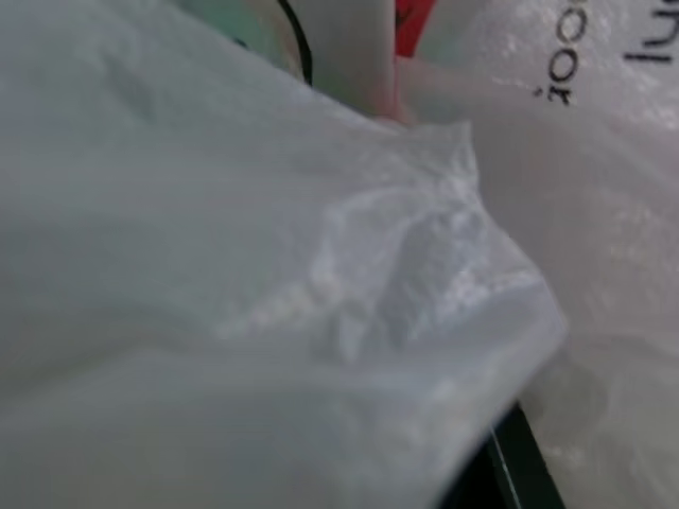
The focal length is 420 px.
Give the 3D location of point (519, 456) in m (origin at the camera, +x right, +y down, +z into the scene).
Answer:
(0.029, 0.032, 0.065)

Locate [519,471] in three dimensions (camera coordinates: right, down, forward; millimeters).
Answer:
(29, 33, 63)

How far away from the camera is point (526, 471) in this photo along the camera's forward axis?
64 millimetres

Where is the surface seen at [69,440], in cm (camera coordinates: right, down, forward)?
(-4.3, 3.1, 6.8)

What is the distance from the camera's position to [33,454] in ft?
0.220

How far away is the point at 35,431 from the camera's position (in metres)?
0.069

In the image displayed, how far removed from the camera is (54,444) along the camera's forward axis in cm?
6.8

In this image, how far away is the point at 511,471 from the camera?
0.207 ft

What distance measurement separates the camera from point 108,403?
0.073 meters

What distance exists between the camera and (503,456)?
6.5 cm

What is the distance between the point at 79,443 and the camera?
0.068m

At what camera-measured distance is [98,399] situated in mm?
74
